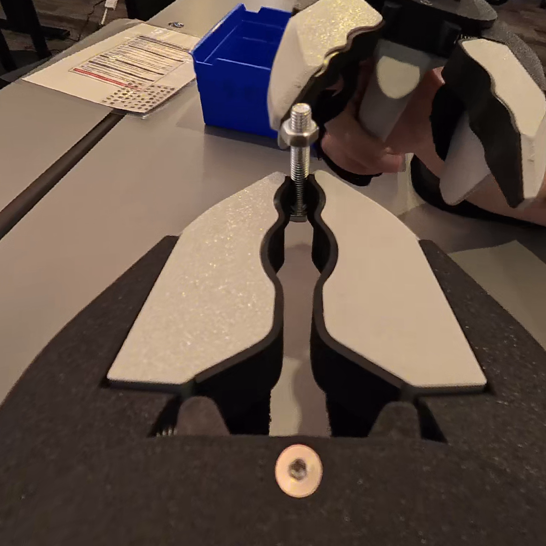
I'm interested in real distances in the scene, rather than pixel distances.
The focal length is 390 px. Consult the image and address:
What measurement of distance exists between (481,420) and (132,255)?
0.354 m

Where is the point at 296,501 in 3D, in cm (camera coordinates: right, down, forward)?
(0.3, 2.6, 5.3)

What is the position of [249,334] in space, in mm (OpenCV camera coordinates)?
(-4, 10, 75)

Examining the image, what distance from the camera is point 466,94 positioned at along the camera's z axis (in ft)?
0.462

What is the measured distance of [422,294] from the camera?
3.17 inches

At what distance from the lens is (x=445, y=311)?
0.254 ft

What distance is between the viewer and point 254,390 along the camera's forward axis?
78mm

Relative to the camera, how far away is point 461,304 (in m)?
0.078

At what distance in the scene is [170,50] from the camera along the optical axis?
63.7 centimetres

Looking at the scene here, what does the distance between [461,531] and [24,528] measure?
0.164ft

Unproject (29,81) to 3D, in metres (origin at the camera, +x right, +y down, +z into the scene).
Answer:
(-0.348, -0.280, 0.541)

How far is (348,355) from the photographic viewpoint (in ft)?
0.234

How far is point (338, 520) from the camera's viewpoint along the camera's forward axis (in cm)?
5.1

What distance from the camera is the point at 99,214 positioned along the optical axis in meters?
0.401

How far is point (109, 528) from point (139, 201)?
399 mm
